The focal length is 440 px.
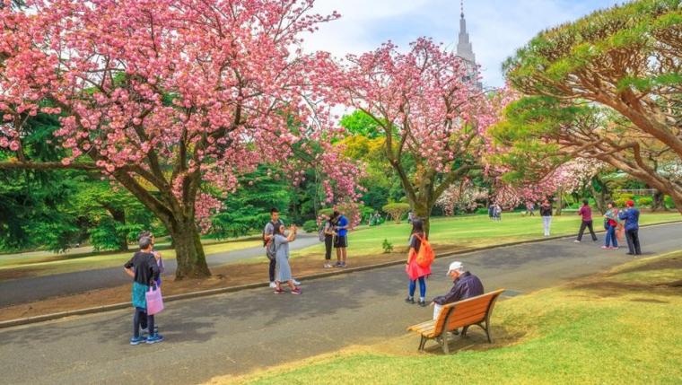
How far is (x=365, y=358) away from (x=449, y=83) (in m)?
14.7

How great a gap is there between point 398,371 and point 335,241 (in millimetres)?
9364

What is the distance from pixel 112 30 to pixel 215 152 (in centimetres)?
435

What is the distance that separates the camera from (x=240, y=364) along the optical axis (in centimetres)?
628

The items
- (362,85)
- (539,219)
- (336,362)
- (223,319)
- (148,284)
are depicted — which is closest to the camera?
(336,362)

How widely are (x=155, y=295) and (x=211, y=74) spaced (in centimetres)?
602

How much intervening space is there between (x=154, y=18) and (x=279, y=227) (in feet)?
19.8

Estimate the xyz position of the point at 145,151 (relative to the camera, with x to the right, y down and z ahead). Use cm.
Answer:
(-470, -99, 1050)

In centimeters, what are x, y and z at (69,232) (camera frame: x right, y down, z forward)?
(-1709, 254, 2748)

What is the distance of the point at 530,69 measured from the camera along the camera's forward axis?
8.84 m

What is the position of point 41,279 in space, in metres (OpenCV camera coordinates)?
(-11.68, 3.40, 17.03)

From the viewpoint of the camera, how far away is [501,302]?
913 cm

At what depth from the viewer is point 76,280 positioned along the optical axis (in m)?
16.2

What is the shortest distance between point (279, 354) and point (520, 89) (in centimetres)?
769

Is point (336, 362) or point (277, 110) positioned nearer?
point (336, 362)

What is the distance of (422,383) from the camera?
4.92 m

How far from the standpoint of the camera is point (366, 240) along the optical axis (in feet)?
84.4

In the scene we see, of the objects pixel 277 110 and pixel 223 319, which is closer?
pixel 223 319

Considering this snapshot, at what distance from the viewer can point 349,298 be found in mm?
10352

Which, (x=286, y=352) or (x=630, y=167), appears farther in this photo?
(x=630, y=167)

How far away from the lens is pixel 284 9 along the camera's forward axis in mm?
12977

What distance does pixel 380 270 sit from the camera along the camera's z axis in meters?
14.2

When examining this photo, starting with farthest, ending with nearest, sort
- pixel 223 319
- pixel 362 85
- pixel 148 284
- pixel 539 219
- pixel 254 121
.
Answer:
1. pixel 539 219
2. pixel 362 85
3. pixel 254 121
4. pixel 223 319
5. pixel 148 284
